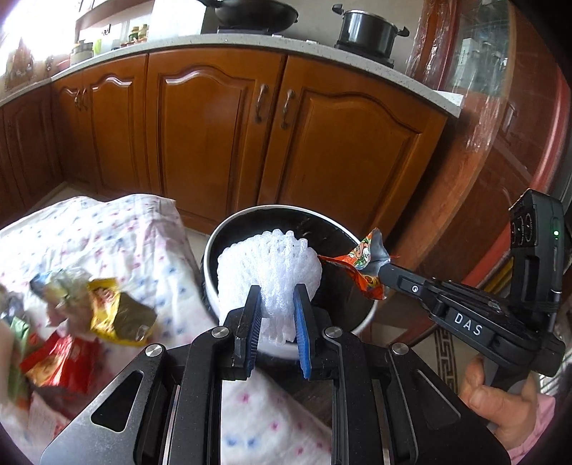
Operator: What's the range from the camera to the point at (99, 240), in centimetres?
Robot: 22 centimetres
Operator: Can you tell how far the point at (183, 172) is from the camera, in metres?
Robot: 0.71 metres
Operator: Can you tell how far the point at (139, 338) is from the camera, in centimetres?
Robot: 15 centimetres
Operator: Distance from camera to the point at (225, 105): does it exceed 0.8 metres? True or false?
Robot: false
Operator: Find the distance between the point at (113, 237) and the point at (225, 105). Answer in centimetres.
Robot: 48 centimetres
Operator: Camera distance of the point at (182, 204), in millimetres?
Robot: 799 millimetres
